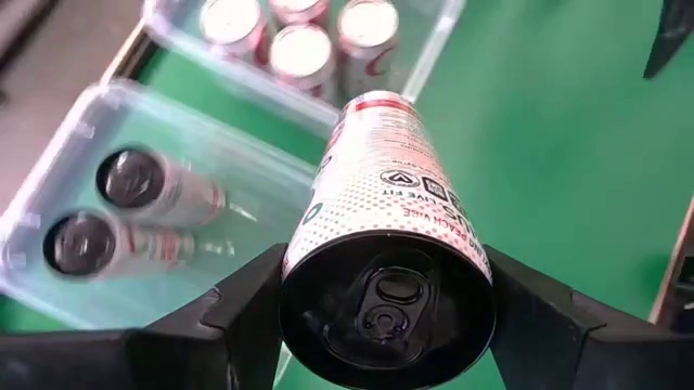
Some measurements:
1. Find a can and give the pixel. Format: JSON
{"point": [386, 234]}
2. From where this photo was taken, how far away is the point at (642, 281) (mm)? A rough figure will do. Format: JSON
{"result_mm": 433}
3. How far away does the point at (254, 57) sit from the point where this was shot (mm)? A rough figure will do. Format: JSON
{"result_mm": 350}
